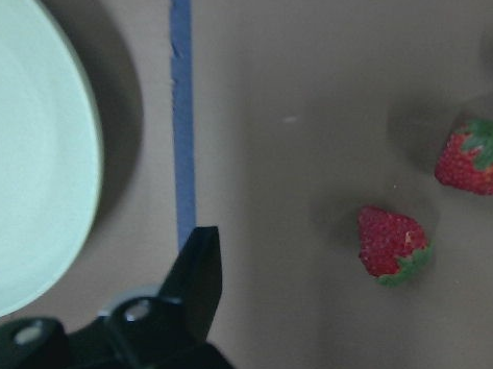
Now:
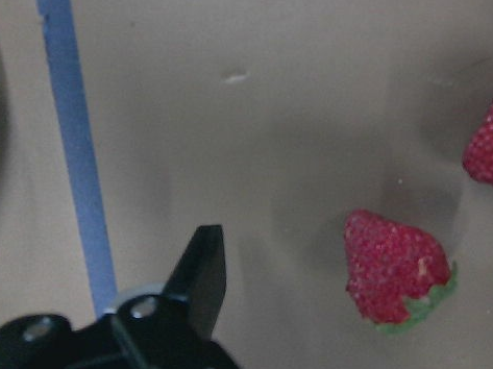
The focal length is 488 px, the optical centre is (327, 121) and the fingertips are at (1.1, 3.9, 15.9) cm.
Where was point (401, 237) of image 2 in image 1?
[395, 220]
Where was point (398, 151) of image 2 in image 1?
[392, 164]
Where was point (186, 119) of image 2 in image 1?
[255, 144]
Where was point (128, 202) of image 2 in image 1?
[212, 202]
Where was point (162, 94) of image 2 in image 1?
[241, 127]
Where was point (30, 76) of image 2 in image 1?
[160, 118]
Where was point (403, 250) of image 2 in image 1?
[396, 227]
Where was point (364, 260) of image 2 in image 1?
[370, 235]
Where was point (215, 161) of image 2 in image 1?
[271, 172]
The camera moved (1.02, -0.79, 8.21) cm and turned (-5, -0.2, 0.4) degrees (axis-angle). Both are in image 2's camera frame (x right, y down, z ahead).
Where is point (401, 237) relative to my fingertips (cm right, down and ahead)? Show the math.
Match in image 1: (395, 220)
Lens distortion: small
Without the rotation = (395, 220) rotated by (5, 0.2, -0.4) degrees = (396, 176)
Shift in y = 176 - 237 = -61 px
Pixels from centre = 176 - 121 = 55 px
Depth = (focal length × move down - pixels from centre × move ahead) / shift = (488 × (-0.79) - 55 × 8.21) / (-61) = (-385.52 - 451.55) / (-61) = -837.07 / (-61) = 13.7 cm
Right of the camera = (x - centre x) × depth / focal length = (401 - 327) × 13.7 / 488 = 2.1 cm
Down from the camera = (y - centre y) × depth / focal length = (237 - 121) × 13.7 / 488 = 3.3 cm
From the fingertips = (right, down, depth) - fingertips = (2.1, 3.3, 13.7) - (1.1, 3.9, 15.9) = (1.0, -0.6, -2.2) cm
If I closed now, would that point be between the fingertips? maybe
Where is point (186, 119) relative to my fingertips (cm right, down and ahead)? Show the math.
Match in image 1: (255, 144)
Lens distortion: small
Without the rotation = (255, 144) rotated by (5, 0.2, -0.4) degrees = (257, 102)
Shift in x = 257 - 186 = 71 px
Pixels from centre = 257 - 327 = -70 px
Depth = (focal length × move right - pixels from centre × move ahead) / shift = (488 × 1.02 - (-70) × 8.21) / 71 = (497.76 - (-574.7)) / 71 = 1072.46 / 71 = 15.1 cm
Right of the camera = (x - centre x) × depth / focal length = (186 - 327) × 15.1 / 488 = -4.4 cm
Down from the camera = (y - centre y) × depth / focal length = (119 - 121) × 15.1 / 488 = -0.1 cm
From the fingertips = (right, down, depth) - fingertips = (-4.4, -0.1, 15.1) - (1.1, 3.9, 15.9) = (-5.5, -4.0, -0.8) cm
If I closed now, would that point be between the fingertips? no
